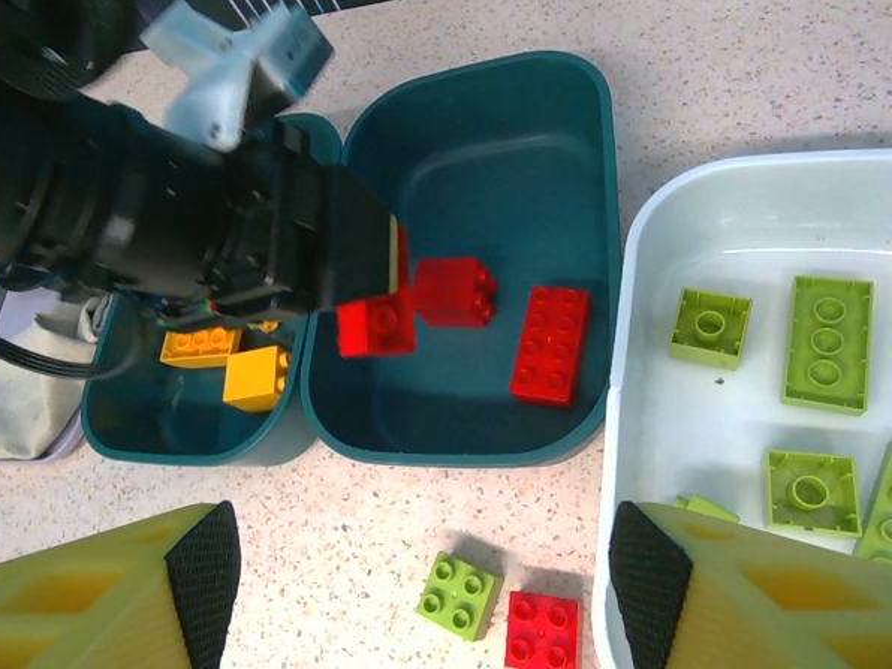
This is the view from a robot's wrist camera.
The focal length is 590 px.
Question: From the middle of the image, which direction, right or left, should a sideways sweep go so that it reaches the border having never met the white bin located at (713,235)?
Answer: left

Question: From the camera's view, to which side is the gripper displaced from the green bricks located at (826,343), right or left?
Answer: left

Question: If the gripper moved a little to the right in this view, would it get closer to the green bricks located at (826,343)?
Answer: yes

